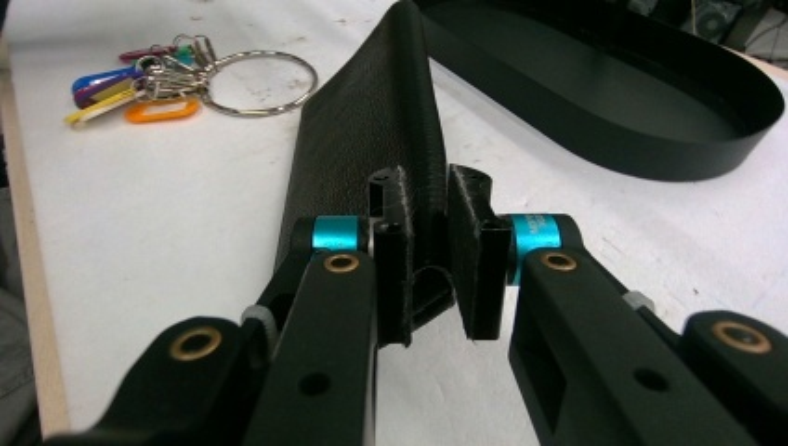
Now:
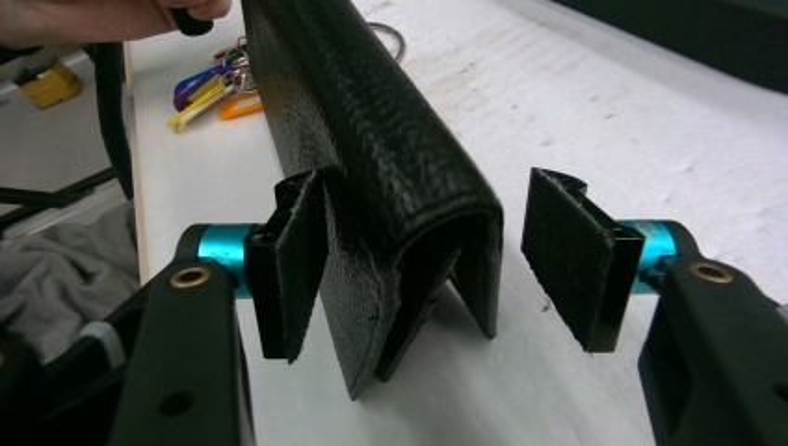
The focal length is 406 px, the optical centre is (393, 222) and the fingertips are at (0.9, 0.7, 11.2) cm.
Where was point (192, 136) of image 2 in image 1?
[93, 135]
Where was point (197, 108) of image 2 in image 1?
[103, 108]
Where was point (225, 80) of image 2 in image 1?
[137, 85]
